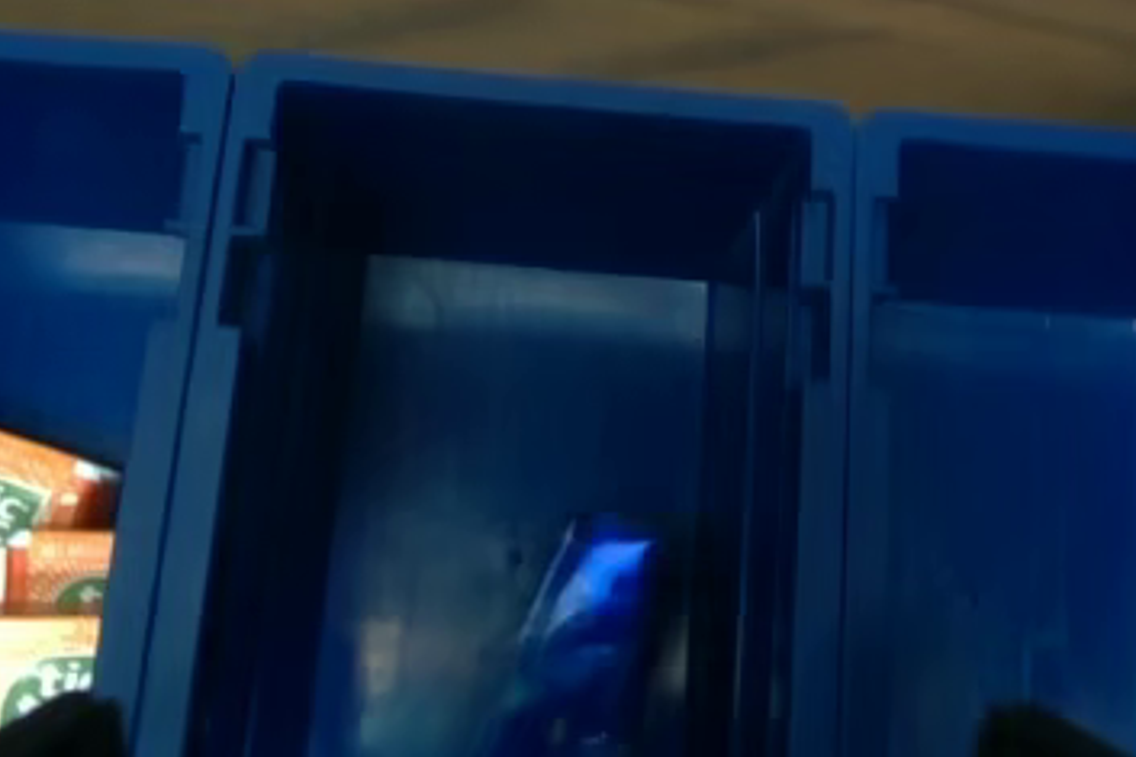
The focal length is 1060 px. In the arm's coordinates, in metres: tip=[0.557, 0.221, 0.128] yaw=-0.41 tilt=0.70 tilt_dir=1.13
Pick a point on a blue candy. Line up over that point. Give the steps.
Blue candy: pixel (561, 678)
Going straight down, the gripper lands at: (551, 649)
Error right in the picture: about 0.002 m
Error up in the picture: about -0.006 m
Picture right, in the arm's axes = (cos(yaw), sin(yaw)) = (cos(-0.41), sin(-0.41)) = (0.917, -0.399)
Picture up, in the arm's axes = (-sin(yaw), cos(yaw)) = (0.399, 0.917)
Move = error right * picture right + error up * picture up = 0.002 * (0.917, -0.399) + (-0.006) * (0.399, 0.917) = (-0.001, -0.006) m
Target = tip + move = (0.557, 0.221) + (-0.001, -0.006) = (0.556, 0.215) m
Distance to move = sqrt((-0.001)^2 + (-0.006)^2) = 0.006 m
Lined up before moving (within 0.02 m)? 0.006 < 0.02, so yes
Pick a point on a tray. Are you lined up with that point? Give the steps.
Tray: pixel (230, 149)
Going straight down, the gripper lands at: (551, 649)
Error right in the picture: about -0.052 m
Error up in the picture: about 0.078 m
Picture right, in the arm's axes = (cos(yaw), sin(yaw)) = (cos(-0.41), sin(-0.41)) = (0.917, -0.399)
Picture up, in the arm's axes = (-sin(yaw), cos(yaw)) = (0.399, 0.917)
Move = error right * picture right + error up * picture up = -0.052 * (0.917, -0.399) + 0.078 * (0.399, 0.917) = (-0.017, 0.092) m
Target = tip + move = (0.557, 0.221) + (-0.017, 0.092) = (0.540, 0.313) m
Distance to move = sqrt((-0.017)^2 + 0.092^2) = 0.094 m
Lined up (within 0.02 m)? 0.094 >= 0.02, so no
